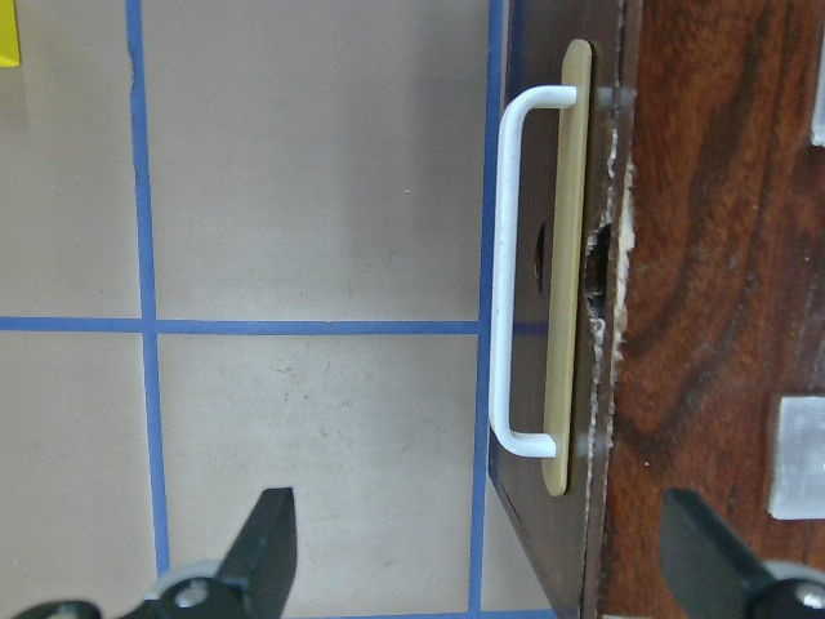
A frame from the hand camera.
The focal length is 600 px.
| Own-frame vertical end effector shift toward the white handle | Up. |
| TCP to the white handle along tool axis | 125 mm. |
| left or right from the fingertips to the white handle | Right. |
